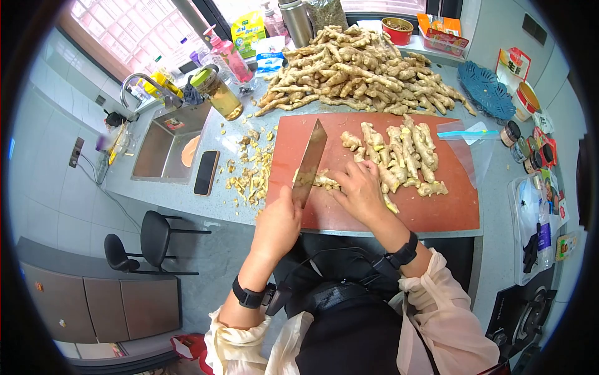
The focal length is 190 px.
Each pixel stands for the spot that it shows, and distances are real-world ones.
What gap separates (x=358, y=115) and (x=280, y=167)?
0.25 meters

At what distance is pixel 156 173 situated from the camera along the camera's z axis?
2.955ft

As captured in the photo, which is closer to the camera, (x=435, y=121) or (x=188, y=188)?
(x=435, y=121)

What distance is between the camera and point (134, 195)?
2.291ft

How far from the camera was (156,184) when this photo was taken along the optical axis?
644mm

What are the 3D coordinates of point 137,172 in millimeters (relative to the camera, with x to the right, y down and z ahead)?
(-926, -60, 789)

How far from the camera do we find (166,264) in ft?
4.45

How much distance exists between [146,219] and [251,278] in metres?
1.59

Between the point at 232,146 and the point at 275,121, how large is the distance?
153mm

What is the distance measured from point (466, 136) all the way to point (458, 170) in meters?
0.11

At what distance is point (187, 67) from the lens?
784 mm

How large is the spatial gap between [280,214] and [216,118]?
51.7 centimetres

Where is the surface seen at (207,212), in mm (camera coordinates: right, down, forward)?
(-276, 87, 517)

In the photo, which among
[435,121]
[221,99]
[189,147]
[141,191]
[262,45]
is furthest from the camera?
[189,147]

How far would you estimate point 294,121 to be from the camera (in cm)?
50.7

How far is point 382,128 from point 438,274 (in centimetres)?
35.5

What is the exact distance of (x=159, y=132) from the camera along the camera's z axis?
2.925 feet

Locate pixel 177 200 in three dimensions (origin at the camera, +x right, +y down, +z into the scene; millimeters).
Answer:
(-432, 62, 572)

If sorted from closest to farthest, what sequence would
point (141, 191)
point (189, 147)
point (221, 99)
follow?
point (221, 99), point (141, 191), point (189, 147)

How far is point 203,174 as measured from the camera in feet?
1.79

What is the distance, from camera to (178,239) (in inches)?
58.50

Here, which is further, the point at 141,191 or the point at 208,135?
the point at 141,191

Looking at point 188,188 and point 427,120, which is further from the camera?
point 188,188
